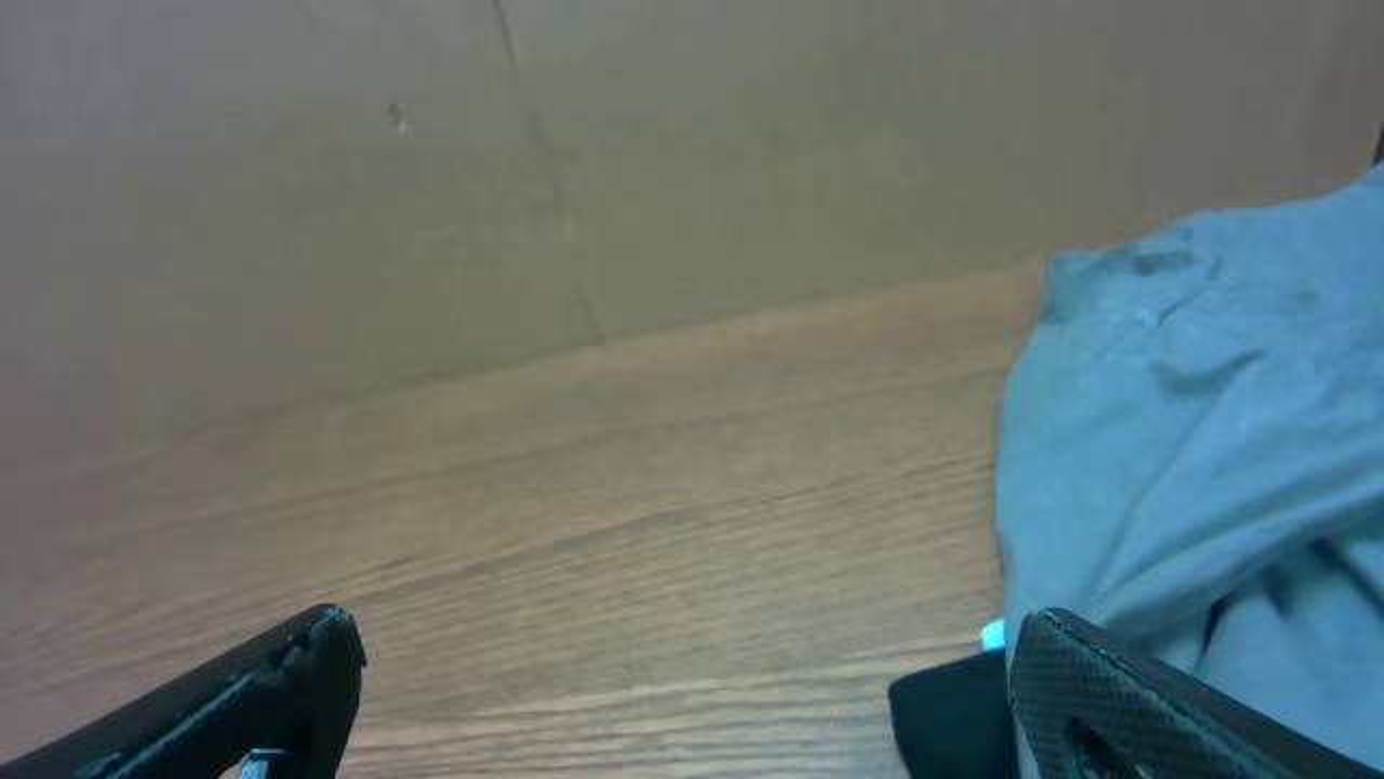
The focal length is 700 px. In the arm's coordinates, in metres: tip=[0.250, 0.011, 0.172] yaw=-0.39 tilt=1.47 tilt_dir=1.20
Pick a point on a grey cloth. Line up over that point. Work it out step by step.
Grey cloth: at (1190, 477)
Spot straight below the gripper: below the image
Gap right in the image ~ 0.176 m
Gap up in the image ~ 0.159 m
Image right, in the arm's axes = (cos(yaw), sin(yaw)) = (cos(-0.39), sin(-0.39)) = (0.925, -0.380)
Image up, in the arm's axes = (-sin(yaw), cos(yaw)) = (0.380, 0.925)
Move = gap right * image right + gap up * image up = 0.176 * (0.925, -0.380) + 0.159 * (0.380, 0.925) = (0.223, 0.080) m
New position = tip + move = (0.250, 0.011) + (0.223, 0.080) = (0.473, 0.091) m
Distance to move = sqrt(0.223**2 + 0.080**2) = 0.237 m
Already lined up (within 0.02 m)? 0.237 >= 0.02, so no
